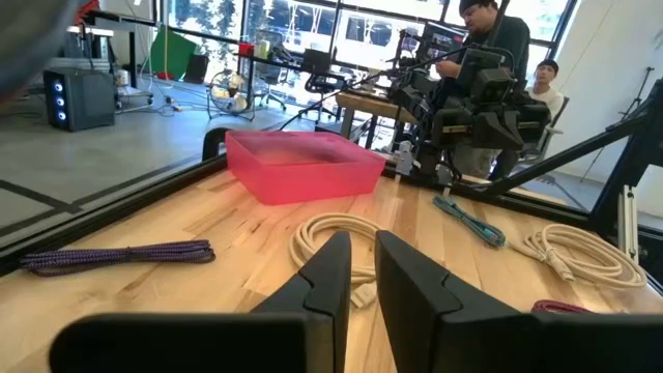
Question: How big is the gap between the gripper tips and the pink bin seen at (293, 166)? Measure in centimetres. Say it as you would aloud.
Answer: Thirty-nine centimetres

